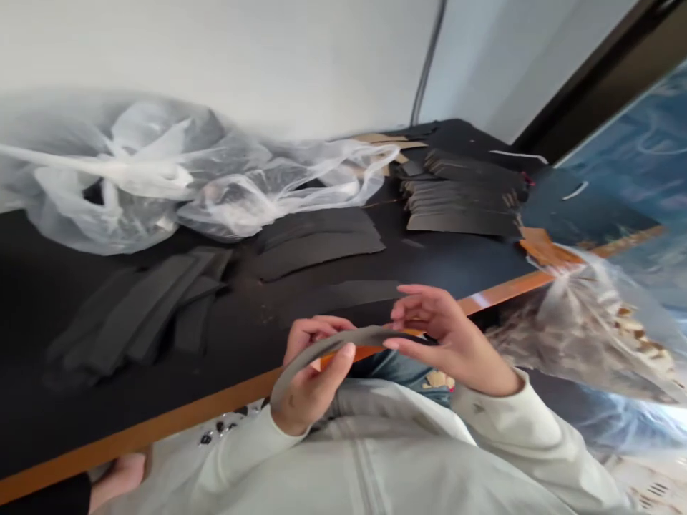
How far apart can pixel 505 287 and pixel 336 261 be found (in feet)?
0.881

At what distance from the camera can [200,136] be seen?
0.338 meters

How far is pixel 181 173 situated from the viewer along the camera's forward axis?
0.941 ft

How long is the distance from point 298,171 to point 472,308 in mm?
387

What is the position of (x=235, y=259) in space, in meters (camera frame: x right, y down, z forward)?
(-0.183, 0.003, 0.375)

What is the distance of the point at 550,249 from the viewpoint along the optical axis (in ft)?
1.373

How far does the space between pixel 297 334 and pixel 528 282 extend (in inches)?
14.77

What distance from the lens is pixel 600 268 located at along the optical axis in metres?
0.410

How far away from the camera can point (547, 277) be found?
0.383 meters

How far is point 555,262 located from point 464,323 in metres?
0.308

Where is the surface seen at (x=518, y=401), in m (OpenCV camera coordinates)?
(0.149, 0.164, 0.205)

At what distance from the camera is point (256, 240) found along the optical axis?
388 mm

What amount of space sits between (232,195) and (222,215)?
42 mm

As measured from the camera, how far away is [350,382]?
1.158 ft

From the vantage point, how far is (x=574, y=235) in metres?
0.444

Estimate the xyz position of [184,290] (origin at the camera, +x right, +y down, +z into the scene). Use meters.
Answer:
(-0.223, 0.062, 0.306)

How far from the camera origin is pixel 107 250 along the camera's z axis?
33.9 centimetres

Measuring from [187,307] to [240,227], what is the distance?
167 mm
